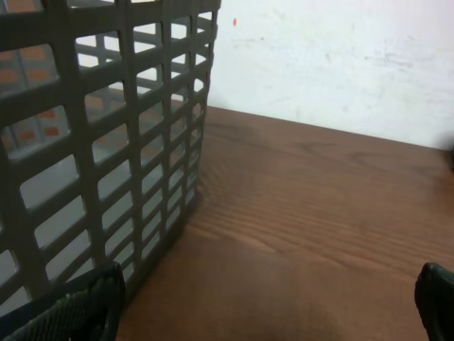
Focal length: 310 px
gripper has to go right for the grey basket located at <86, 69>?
nope
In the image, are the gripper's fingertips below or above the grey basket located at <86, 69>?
below
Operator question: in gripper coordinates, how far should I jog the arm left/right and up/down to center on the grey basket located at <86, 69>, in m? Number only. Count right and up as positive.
[-0.071, 0.055]
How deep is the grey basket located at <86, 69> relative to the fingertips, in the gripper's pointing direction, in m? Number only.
0.055
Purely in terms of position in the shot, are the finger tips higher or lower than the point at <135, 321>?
higher
